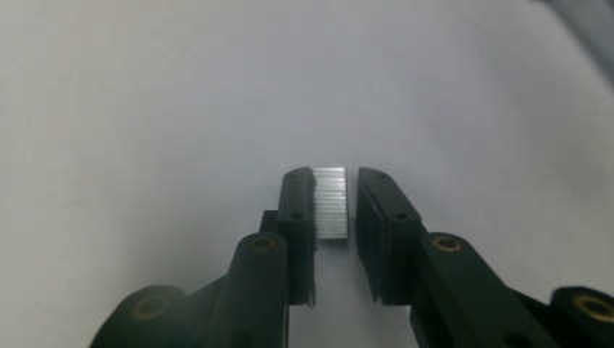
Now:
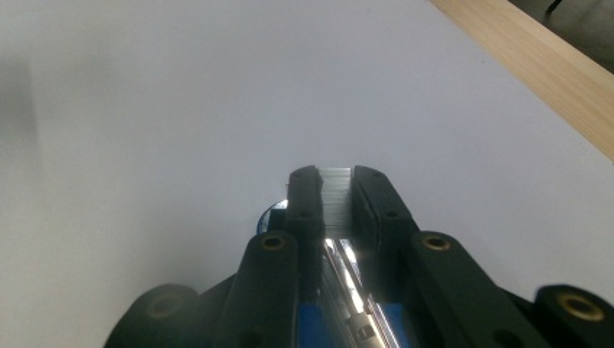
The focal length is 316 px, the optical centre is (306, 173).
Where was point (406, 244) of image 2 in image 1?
on the gripper
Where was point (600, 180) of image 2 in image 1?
out of view
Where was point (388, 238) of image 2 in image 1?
on the gripper
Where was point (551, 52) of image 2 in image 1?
out of view
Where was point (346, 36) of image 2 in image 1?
out of view
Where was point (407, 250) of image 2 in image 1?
on the gripper
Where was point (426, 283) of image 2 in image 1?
on the gripper
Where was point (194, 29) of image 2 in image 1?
out of view
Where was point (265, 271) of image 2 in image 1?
on the gripper
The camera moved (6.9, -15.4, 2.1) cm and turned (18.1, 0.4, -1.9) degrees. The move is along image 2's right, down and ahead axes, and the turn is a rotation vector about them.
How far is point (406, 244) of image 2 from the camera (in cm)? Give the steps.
Match in image 1: it moves with the camera, so can't triangulate
Estimated depth ≈ 7.1 cm
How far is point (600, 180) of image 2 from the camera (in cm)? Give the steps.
Match in image 1: out of view, so can't triangulate
Estimated depth ≈ 19.0 cm
